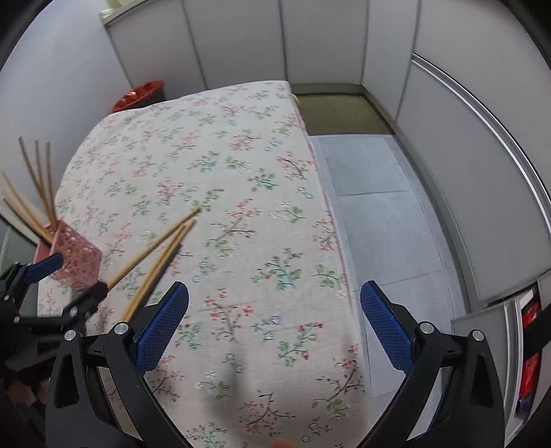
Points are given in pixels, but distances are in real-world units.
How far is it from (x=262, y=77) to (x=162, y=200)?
0.888m

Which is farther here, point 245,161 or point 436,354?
point 245,161

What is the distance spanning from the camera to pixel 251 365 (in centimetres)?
17.3

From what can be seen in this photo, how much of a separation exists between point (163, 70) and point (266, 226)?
103.4cm

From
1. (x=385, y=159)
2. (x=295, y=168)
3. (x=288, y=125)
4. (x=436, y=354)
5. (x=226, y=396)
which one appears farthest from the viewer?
(x=385, y=159)

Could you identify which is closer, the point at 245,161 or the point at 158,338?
the point at 158,338

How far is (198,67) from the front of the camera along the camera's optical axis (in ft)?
2.454

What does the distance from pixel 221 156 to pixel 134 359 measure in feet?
1.022

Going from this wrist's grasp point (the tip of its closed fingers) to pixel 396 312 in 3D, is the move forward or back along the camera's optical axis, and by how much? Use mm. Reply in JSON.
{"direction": "back", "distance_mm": 52}

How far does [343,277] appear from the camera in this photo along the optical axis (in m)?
0.208

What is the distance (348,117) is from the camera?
0.848m

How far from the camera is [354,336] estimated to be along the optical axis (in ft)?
0.574

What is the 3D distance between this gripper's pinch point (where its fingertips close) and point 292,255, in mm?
99

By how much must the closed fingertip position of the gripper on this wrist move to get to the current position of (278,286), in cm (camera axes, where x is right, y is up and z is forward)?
(0.2, -2.6, 8.2)

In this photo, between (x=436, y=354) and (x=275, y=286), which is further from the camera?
(x=275, y=286)

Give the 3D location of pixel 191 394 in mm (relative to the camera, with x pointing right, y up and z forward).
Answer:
(-88, -178, 157)

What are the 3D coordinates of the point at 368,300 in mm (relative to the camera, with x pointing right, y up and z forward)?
(50, -40, 101)

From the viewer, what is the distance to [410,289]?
471 mm

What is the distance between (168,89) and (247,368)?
1172 mm

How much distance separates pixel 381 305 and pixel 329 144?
778 mm

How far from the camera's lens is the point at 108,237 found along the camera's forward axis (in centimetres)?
27.0

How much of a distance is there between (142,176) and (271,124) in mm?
253

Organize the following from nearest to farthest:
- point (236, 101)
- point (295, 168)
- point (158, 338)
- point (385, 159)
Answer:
1. point (158, 338)
2. point (295, 168)
3. point (236, 101)
4. point (385, 159)

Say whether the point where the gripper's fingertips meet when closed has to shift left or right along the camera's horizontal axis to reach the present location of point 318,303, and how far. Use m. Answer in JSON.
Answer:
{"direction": "right", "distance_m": 0.042}

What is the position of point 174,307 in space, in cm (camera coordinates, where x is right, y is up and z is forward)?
(-5.2, -4.2, 9.4)

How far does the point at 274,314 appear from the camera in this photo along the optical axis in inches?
7.77

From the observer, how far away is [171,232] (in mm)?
260
